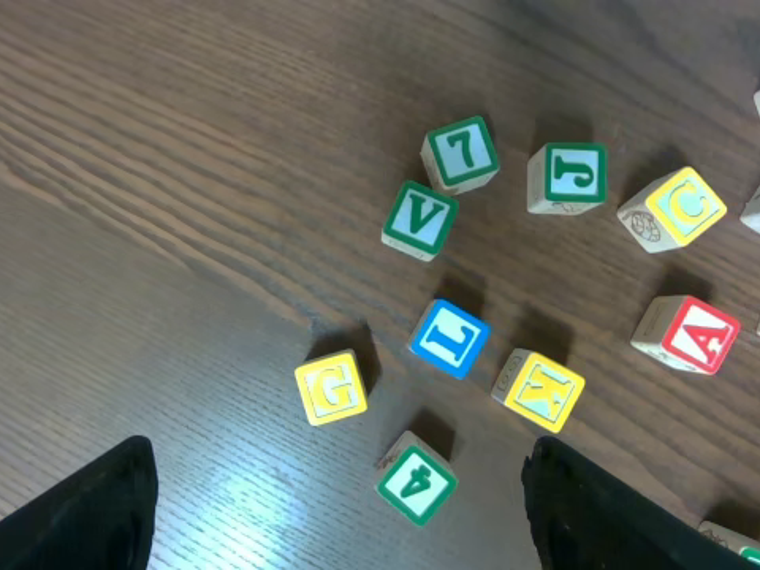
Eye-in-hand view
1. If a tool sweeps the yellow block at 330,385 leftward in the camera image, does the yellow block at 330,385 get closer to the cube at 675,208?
no
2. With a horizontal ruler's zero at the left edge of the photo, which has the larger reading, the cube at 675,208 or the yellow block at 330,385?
the cube
